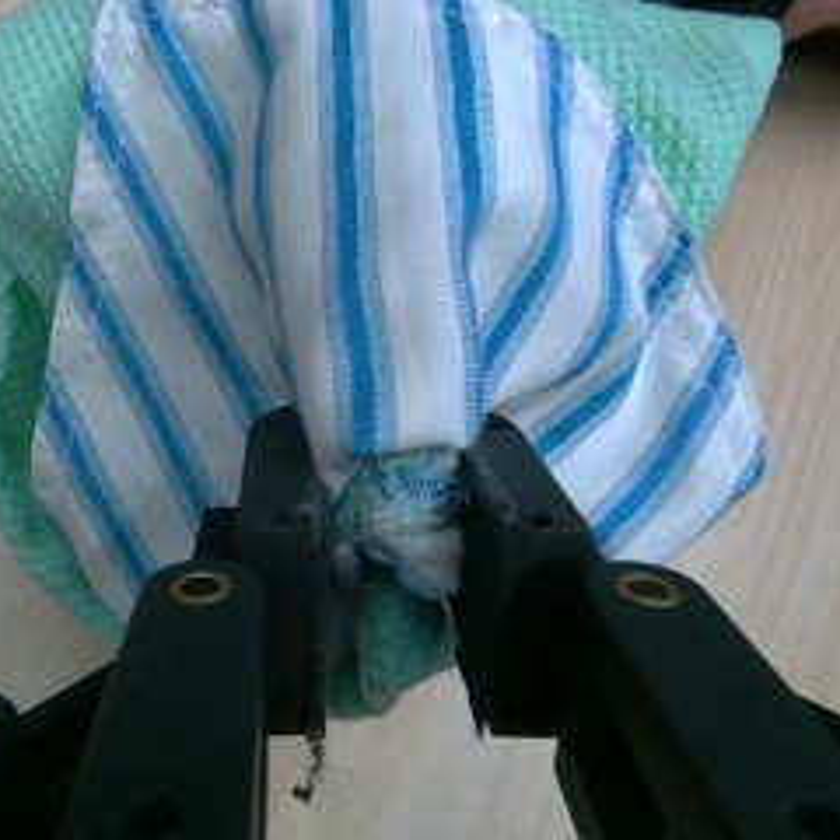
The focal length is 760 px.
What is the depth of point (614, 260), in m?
0.09
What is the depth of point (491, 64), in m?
0.09
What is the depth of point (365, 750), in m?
0.17
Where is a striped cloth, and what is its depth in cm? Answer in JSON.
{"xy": [379, 243], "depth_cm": 8.3}
